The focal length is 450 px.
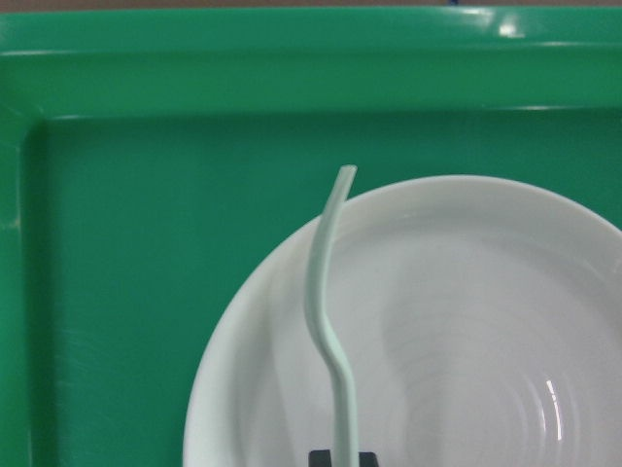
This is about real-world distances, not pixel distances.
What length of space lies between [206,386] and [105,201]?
0.077 metres

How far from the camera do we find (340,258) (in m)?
0.170

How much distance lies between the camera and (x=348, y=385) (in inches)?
6.66

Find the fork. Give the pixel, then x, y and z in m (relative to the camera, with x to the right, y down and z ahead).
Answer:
(316, 291), at (0.002, 0.020, 0.167)

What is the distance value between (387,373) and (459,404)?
29 mm

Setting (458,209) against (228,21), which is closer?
(228,21)

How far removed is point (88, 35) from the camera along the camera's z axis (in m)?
0.144

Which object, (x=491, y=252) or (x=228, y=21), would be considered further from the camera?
(x=491, y=252)

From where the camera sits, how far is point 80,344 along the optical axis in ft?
0.543

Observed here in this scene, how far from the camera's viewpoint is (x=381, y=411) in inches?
6.66

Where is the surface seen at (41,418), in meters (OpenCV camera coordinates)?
(-0.098, 0.066, 0.163)

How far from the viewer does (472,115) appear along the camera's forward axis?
17.7cm

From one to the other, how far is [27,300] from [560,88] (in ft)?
0.690

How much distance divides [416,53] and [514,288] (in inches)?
3.70

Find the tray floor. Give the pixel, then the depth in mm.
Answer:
(147, 243), 168 mm

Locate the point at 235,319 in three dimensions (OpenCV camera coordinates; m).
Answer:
(-0.026, 0.029, 0.156)

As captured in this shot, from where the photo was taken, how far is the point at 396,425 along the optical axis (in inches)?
6.64

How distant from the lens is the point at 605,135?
179 mm
